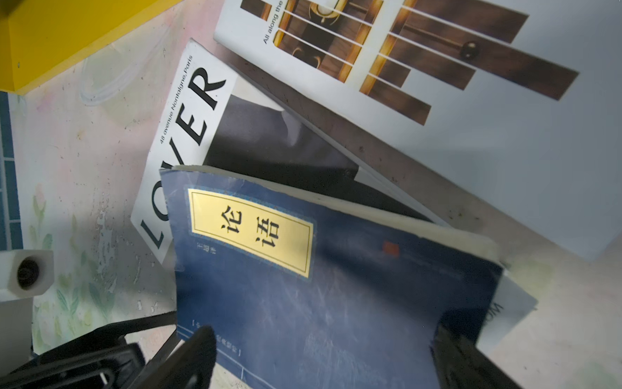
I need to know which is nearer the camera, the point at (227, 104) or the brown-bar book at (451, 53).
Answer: The brown-bar book at (451, 53).
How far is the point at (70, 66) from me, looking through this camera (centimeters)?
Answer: Approx. 37.3 centimeters.
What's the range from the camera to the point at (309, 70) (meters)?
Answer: Approx. 0.163 meters.
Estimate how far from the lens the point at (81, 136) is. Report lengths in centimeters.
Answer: Approx. 37.0 centimeters.
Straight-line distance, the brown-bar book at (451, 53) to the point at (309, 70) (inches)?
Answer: Approx. 3.4 inches.
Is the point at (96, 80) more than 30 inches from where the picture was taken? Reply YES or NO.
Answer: NO.
